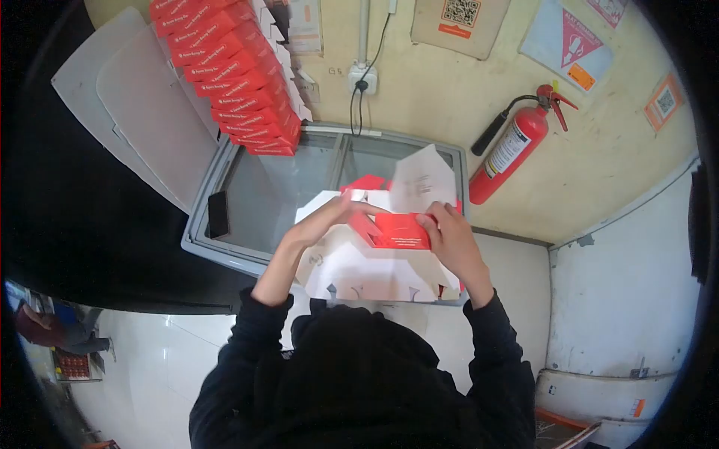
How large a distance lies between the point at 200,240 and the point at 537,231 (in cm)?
180.5

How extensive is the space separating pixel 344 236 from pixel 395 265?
141 mm

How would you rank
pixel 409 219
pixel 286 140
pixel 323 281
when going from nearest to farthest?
pixel 409 219 → pixel 323 281 → pixel 286 140

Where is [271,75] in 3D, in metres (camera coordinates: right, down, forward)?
(-0.214, -0.380, 0.481)

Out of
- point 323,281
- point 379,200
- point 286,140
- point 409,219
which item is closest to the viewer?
point 409,219

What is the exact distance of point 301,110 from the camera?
0.673 meters

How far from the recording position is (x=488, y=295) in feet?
0.982

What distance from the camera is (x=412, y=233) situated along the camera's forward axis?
361 millimetres

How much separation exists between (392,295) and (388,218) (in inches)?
8.77

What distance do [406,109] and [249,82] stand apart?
1.604 ft

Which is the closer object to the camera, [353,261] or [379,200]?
[353,261]

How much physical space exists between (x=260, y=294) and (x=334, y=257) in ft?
0.786

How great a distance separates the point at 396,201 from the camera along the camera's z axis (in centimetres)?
55.8

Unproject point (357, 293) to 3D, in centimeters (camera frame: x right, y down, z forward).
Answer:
(0.6, 15.9, 50.7)

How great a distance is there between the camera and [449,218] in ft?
1.069

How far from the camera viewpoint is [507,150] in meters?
0.604

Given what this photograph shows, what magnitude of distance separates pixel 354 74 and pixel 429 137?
370 millimetres

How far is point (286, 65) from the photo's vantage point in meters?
0.513

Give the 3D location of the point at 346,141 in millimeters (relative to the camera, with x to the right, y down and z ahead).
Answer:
(-26, -283, 772)

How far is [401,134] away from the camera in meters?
0.776

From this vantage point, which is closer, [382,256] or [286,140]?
[382,256]

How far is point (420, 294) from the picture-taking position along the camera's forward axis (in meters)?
0.505

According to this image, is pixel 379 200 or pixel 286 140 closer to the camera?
pixel 379 200
